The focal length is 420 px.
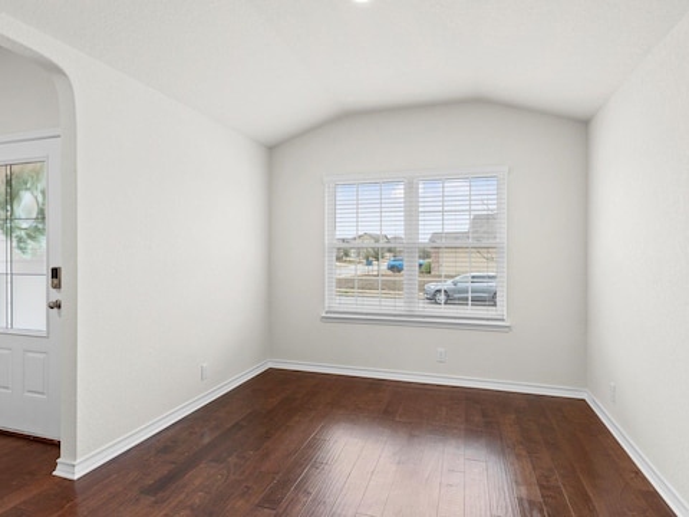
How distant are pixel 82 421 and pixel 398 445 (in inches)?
78.0

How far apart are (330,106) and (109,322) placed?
2.77m

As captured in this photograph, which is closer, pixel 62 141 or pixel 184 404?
pixel 62 141

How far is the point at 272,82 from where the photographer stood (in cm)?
337

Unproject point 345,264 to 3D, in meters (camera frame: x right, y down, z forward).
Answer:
(0.00, 0.07, 4.58)

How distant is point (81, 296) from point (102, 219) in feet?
1.62

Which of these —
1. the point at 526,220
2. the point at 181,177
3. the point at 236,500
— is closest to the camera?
the point at 236,500

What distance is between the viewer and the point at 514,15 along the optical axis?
2.42 meters

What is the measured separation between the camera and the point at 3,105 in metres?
3.01

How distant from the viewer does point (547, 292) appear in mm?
3916

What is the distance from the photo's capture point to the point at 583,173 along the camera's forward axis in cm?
382

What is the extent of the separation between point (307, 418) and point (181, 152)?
2328mm

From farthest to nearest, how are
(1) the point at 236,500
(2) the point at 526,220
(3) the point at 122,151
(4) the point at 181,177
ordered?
(2) the point at 526,220 > (4) the point at 181,177 > (3) the point at 122,151 > (1) the point at 236,500

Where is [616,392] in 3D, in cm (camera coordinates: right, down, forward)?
(194, 96, 305)

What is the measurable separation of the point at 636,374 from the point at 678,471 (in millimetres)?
655

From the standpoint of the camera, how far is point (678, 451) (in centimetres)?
216

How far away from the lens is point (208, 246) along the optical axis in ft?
12.1

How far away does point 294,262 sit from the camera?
4662 mm

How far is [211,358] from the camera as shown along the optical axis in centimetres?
371

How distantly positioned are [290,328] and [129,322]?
6.90 ft

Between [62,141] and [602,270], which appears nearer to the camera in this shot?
[62,141]

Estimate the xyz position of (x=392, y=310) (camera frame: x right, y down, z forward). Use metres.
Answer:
(0.50, 0.55, 4.41)

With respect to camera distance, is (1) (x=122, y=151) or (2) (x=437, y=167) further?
(2) (x=437, y=167)
